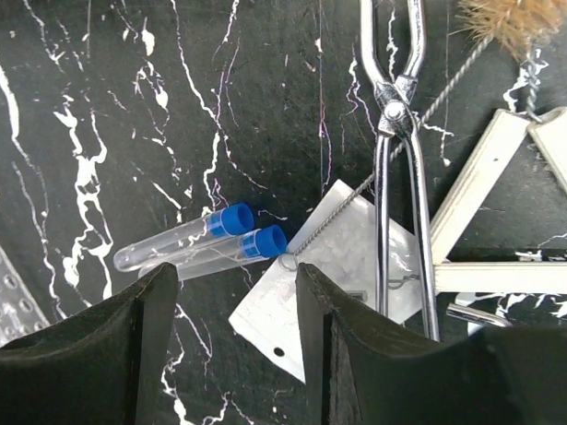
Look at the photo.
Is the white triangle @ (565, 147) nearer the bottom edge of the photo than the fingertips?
No.
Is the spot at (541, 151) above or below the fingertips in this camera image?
Above.
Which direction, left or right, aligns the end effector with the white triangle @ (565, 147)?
Right.
